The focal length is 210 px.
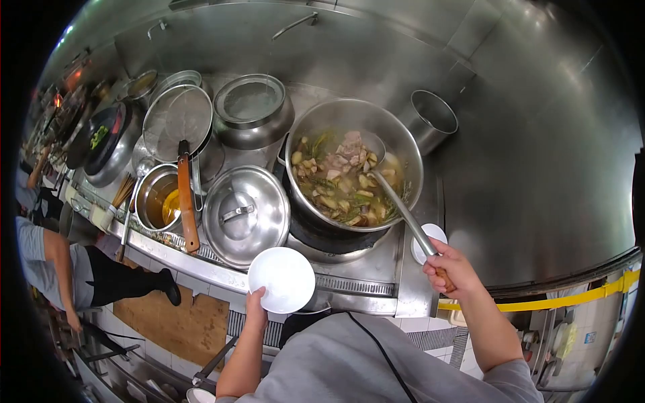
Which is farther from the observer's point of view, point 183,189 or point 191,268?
point 191,268

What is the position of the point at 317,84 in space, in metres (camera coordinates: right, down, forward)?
(-0.087, -0.633, 1.015)

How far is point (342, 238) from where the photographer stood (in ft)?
2.281

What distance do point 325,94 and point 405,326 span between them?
1.834 meters

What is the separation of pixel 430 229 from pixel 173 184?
1017 millimetres

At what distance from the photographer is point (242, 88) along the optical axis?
30.77 inches

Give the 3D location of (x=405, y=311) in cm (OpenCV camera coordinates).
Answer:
(28.9, 45.3, 70.5)

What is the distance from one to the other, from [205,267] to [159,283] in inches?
44.55

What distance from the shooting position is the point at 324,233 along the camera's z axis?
689mm

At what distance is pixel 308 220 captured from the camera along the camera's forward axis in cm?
71.2

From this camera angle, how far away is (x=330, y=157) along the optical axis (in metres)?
0.592

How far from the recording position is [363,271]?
79.5 centimetres

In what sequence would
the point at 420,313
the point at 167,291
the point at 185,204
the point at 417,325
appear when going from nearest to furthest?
the point at 185,204, the point at 420,313, the point at 167,291, the point at 417,325

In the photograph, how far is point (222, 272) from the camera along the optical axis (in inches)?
24.57

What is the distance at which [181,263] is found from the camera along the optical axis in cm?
60.0

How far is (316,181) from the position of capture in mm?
548

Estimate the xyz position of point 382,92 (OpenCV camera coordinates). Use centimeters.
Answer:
(28.0, -60.2, 102.8)

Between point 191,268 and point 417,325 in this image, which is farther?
point 417,325

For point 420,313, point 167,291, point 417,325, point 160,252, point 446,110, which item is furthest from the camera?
point 417,325

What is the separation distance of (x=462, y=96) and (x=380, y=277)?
923mm

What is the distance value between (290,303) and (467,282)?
16.93 inches

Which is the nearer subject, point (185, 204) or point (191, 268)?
point (185, 204)

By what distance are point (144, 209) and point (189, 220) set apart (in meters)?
0.321
